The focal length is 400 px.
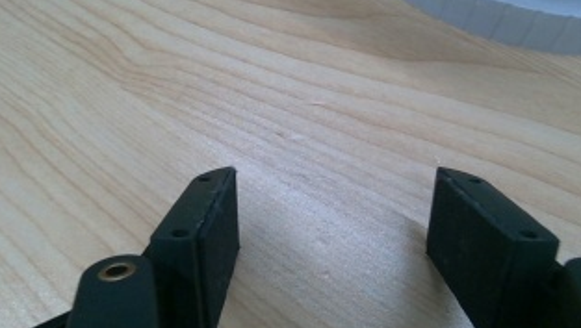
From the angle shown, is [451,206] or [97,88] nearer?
[451,206]

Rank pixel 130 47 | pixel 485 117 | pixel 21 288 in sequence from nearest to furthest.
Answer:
1. pixel 21 288
2. pixel 485 117
3. pixel 130 47

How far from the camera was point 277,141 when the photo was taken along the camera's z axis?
12.6 centimetres

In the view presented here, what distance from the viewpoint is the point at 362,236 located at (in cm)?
10.9

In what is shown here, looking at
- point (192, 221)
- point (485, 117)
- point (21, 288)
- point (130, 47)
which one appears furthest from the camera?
point (130, 47)

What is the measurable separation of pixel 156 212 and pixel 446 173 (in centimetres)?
7.8

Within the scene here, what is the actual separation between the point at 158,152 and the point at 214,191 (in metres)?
0.050

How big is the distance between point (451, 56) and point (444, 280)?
8.4 centimetres

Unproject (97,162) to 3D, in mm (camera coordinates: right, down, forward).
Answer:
(-59, 0, 125)

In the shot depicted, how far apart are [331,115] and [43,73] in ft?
0.335

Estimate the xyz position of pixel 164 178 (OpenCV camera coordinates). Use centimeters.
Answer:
(-3.7, 0.5, 12.1)

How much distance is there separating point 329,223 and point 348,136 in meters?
0.030

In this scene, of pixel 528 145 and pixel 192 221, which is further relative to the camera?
pixel 528 145

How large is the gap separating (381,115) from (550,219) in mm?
57

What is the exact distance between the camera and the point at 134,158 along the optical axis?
0.125 meters

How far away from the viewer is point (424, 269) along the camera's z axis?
10.3 centimetres

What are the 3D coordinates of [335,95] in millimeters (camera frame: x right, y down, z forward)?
(15, -23, 135)

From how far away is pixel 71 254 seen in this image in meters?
0.109

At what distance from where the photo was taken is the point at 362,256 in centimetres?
10.6

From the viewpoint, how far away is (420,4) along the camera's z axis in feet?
0.513

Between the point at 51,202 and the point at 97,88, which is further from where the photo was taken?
the point at 97,88

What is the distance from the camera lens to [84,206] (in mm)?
117

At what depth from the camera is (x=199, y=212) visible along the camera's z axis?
0.074m
